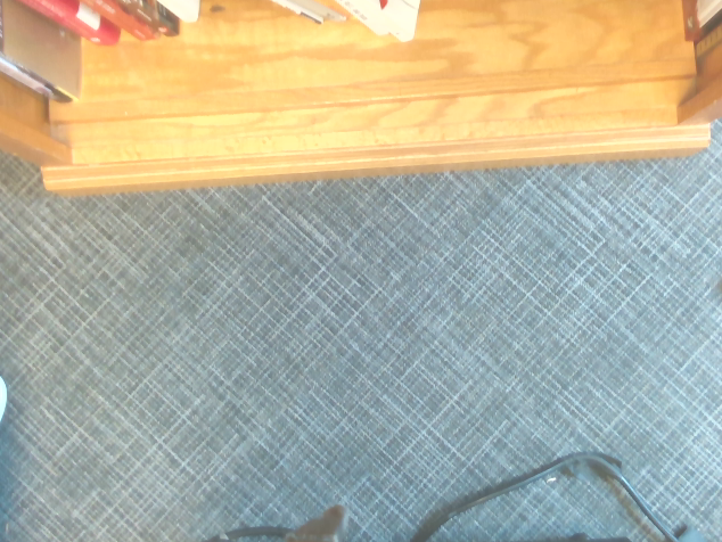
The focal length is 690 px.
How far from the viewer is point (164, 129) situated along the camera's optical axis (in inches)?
13.50

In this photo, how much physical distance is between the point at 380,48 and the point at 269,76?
0.057 m

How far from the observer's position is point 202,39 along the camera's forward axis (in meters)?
0.341

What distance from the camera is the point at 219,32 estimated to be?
34.1cm

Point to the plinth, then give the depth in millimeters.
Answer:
(371,145), 341 millimeters

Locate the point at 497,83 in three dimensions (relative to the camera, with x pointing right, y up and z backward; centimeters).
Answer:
(6.6, 9.1, -33.7)

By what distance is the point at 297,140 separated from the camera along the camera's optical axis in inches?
13.46

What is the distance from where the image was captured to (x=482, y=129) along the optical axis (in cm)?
33.9

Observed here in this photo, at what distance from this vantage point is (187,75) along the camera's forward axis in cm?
34.1

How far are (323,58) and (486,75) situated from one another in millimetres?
80

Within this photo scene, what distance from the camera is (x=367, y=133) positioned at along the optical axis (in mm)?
341

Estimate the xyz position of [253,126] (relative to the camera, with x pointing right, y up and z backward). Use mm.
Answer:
(-53, 72, -342)

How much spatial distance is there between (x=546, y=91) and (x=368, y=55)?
0.089 meters

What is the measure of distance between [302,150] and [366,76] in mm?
48

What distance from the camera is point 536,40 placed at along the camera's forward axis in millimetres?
337
